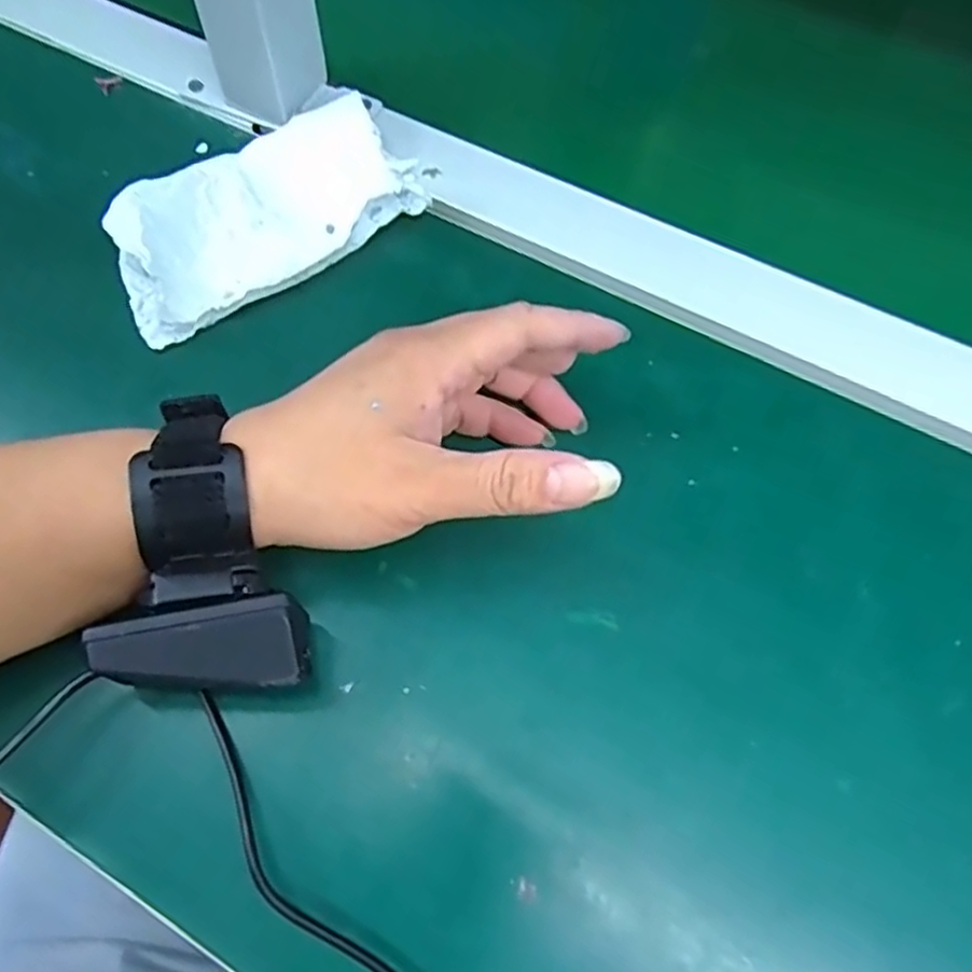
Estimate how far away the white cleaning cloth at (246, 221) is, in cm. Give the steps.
Endpoints: (121, 282), (413, 159)
Physical size ≈ 14.3 cm
Size in the image = √((413 - 121)² + (282 - 159)²) = 317 px
Focal length ≈ 760 px
Distance = focal length · physical size / size in the image = 760 · 14.3 / 317 = 34.3 cm
